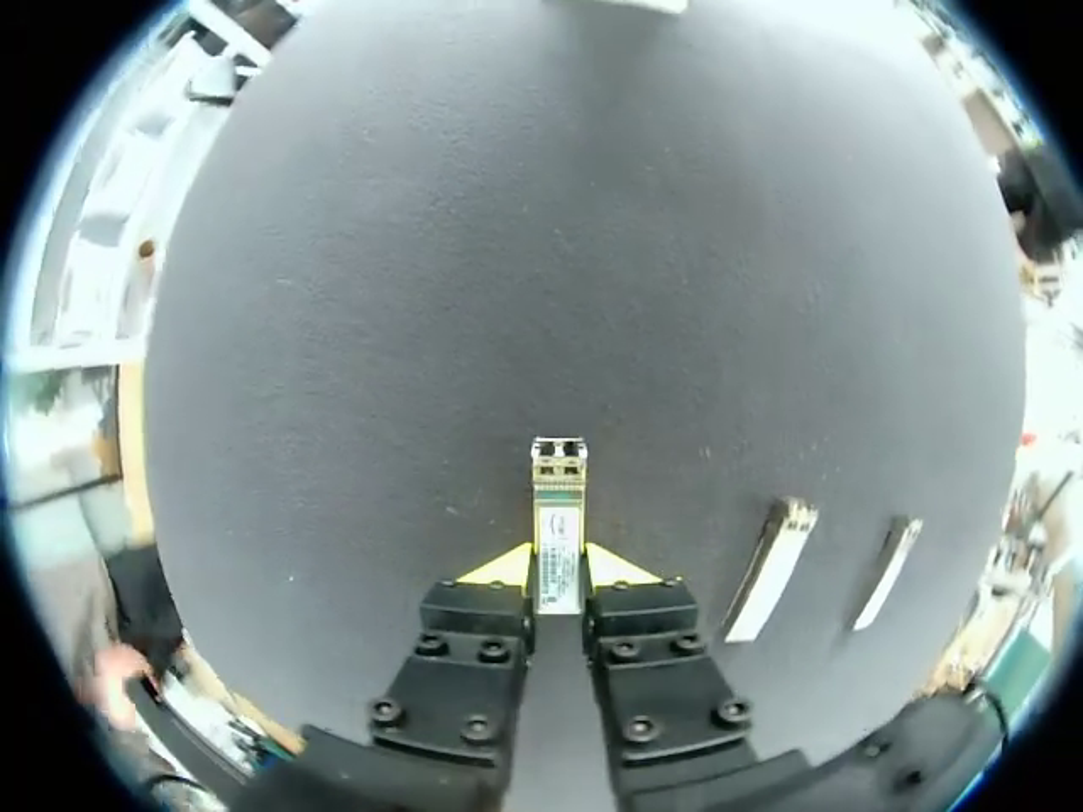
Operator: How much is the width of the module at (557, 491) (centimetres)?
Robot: I'd say 1.5 centimetres.
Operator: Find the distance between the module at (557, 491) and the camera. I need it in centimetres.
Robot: Roughly 9.8 centimetres from the viewpoint.
